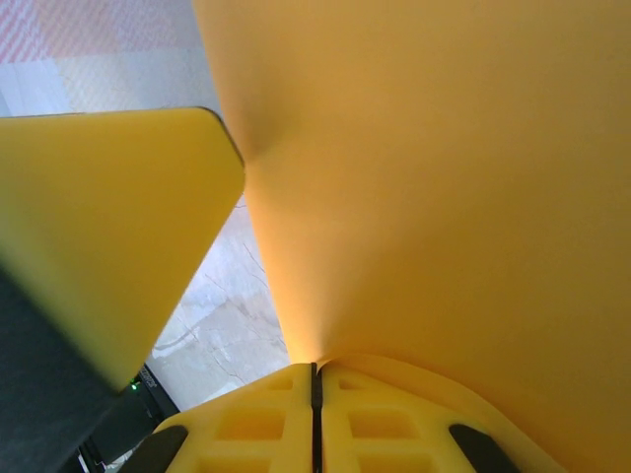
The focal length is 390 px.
How much distance separates the camera from pixel (215, 93)? Answer in inches. Leave out the unit.
3.7
Where along the depth axis is pixel (92, 88), counting from the camera? Answer in inches. Leave out the unit.
6.7
Depth of pixel (309, 69) from the viewer? Answer in inches. Leave out the unit.
2.7
Give the depth of pixel (202, 335) relative to the camera. Answer in inches. Leave out the unit.
7.4
Estimate the distance that separates pixel (215, 93) and pixel (341, 320). Answer in inches. Leave out the unit.
2.4
How far away from the viewer does pixel (341, 320) sit? Answer in inches. Leave out the unit.
3.5
